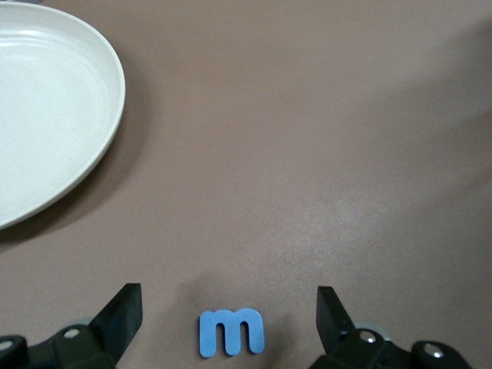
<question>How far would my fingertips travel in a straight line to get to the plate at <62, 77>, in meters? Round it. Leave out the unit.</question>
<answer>0.22</answer>
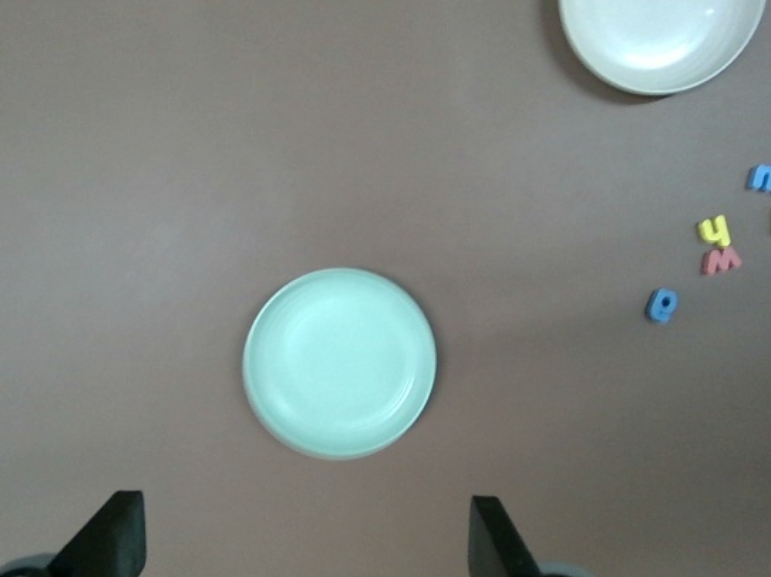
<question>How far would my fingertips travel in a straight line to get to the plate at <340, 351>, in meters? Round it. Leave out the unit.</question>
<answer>0.44</answer>
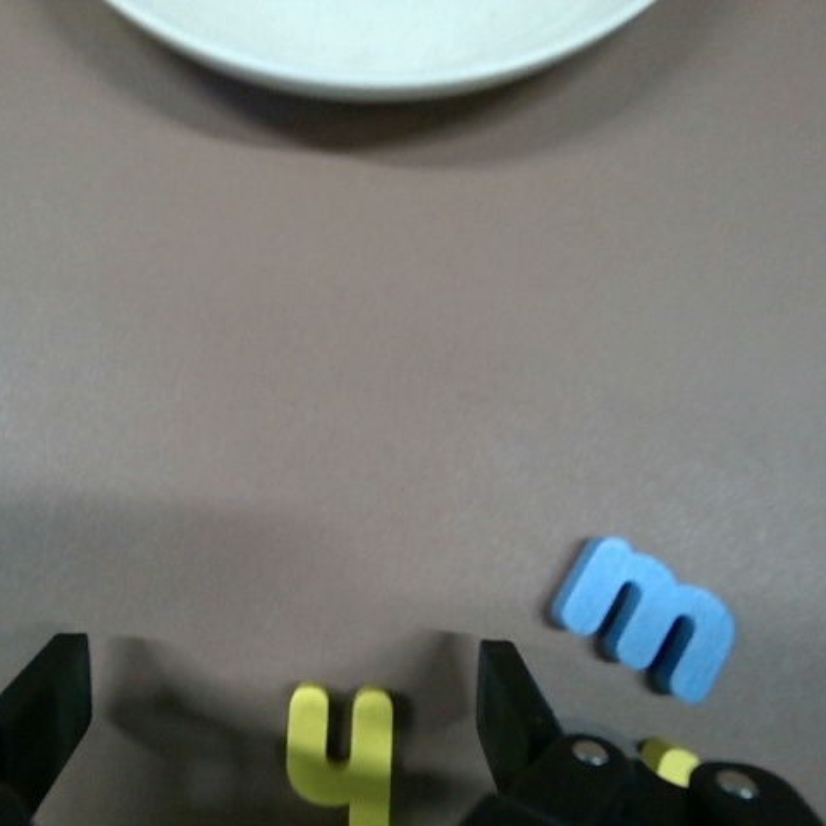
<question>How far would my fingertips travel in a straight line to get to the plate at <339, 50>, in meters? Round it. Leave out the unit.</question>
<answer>0.16</answer>
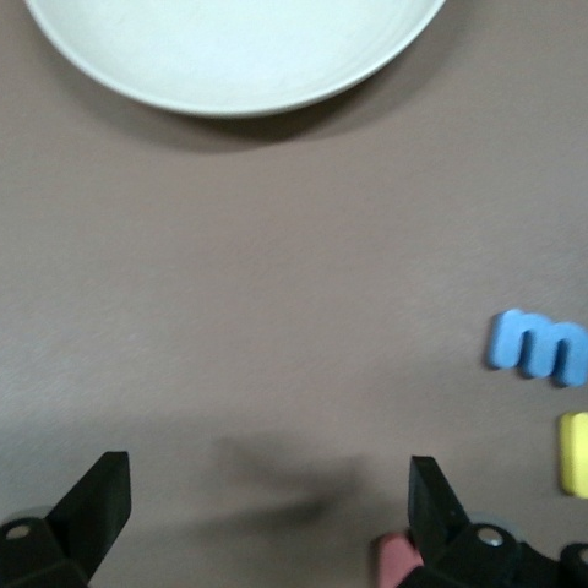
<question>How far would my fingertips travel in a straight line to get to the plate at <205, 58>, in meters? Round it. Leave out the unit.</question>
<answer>0.18</answer>
